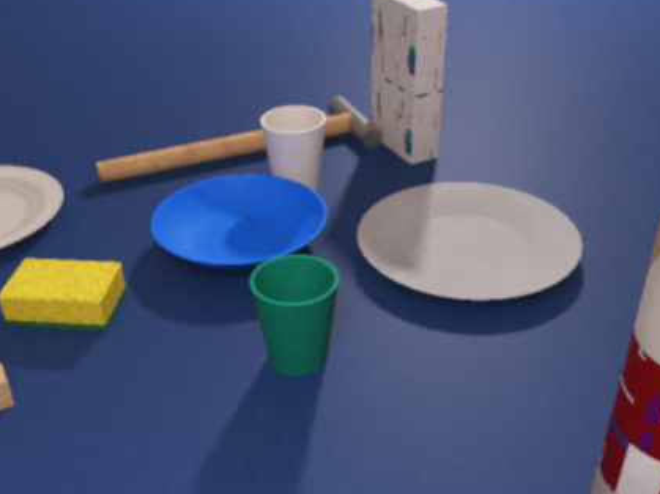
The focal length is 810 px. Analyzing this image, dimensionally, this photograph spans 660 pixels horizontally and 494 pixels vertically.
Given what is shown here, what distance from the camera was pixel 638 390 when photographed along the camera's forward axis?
457 millimetres

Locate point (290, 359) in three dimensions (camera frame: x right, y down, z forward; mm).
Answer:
(-32, 90, 644)

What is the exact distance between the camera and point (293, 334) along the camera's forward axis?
62.5 centimetres

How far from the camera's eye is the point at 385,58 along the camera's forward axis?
95.9 cm

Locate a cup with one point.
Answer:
(300, 323)

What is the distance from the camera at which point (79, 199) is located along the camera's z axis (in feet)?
3.002

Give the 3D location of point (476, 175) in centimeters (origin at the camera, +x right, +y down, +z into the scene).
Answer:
(16.7, -8.1, 94.1)

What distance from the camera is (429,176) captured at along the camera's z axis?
94.0cm

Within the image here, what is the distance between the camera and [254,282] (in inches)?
25.00

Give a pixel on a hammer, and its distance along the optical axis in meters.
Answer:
(235,145), 0.979 meters

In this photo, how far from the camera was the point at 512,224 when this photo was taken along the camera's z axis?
0.839 m

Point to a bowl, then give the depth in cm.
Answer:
(238, 221), 85.9 cm

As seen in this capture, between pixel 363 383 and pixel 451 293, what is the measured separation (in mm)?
129

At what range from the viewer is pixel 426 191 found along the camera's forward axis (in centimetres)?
88.0
